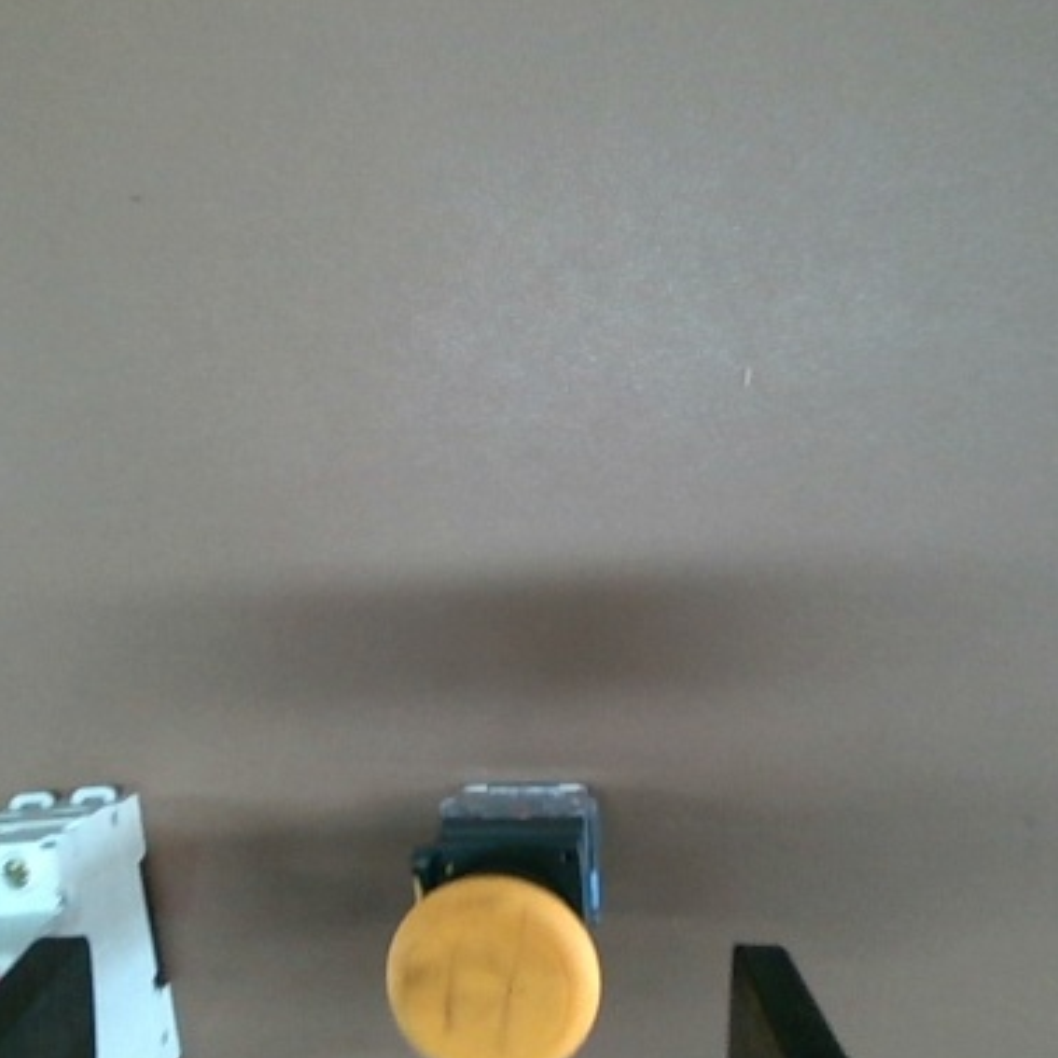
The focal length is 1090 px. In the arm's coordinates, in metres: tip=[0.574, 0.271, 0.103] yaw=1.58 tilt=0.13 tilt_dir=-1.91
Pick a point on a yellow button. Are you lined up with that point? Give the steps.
Yellow button: at (491, 958)
Where the gripper would land: (456, 891)
Error right in the image: about 0.007 m
Error up in the image: about -0.011 m
Image right, in the arm's axes = (cos(yaw), sin(yaw)) = (cos(1.58), sin(1.58)) = (-0.009, 1.000)
Image up, in the arm's axes = (-sin(yaw), cos(yaw)) = (-1.000, -0.009)
Move = error right * image right + error up * image up = 0.007 * (-0.009, 1.000) + (-0.011) * (-1.000, -0.009) = (0.011, 0.007) m
Goal = tip + move = (0.574, 0.271) + (0.011, 0.007) = (0.585, 0.278) m
Distance to move = sqrt(0.011^2 + 0.007^2) = 0.013 m
Lined up (within 0.02 m)? 0.013 < 0.02, so yes
